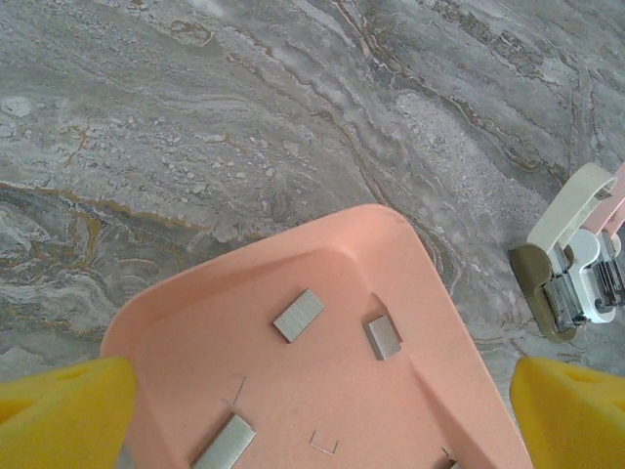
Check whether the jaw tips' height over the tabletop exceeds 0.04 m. yes
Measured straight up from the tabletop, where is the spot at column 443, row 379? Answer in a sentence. Measured up from the tabletop, the spot at column 443, row 379 is at 0.019 m.
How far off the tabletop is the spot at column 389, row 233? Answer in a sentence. The spot at column 389, row 233 is 0.035 m above the tabletop.
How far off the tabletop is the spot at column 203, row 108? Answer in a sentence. The spot at column 203, row 108 is 0.000 m above the tabletop.
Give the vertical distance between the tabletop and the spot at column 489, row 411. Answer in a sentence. Relative to the tabletop, the height of the spot at column 489, row 411 is 0.037 m.
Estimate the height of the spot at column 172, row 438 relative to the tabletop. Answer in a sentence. Relative to the tabletop, the height of the spot at column 172, row 438 is 0.000 m.
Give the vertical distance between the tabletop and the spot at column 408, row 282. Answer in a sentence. Measured up from the tabletop, the spot at column 408, row 282 is at 0.029 m.
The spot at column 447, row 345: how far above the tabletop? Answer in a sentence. The spot at column 447, row 345 is 0.033 m above the tabletop.
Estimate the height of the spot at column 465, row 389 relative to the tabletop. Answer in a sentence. Measured up from the tabletop, the spot at column 465, row 389 is at 0.030 m.
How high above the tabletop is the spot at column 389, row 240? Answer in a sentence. The spot at column 389, row 240 is 0.031 m above the tabletop.
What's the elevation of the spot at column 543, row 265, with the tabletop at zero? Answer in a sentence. The spot at column 543, row 265 is 0.020 m above the tabletop.
